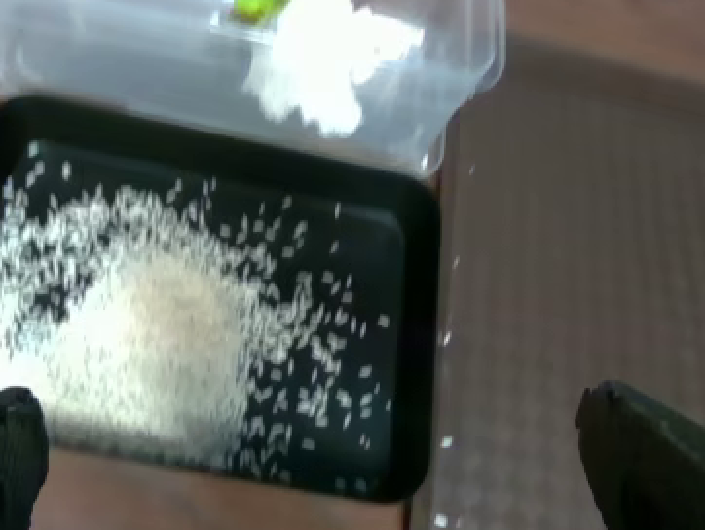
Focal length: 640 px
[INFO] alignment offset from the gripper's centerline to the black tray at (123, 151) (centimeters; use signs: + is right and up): (-12, -8)
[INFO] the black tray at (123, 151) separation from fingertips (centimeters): 33
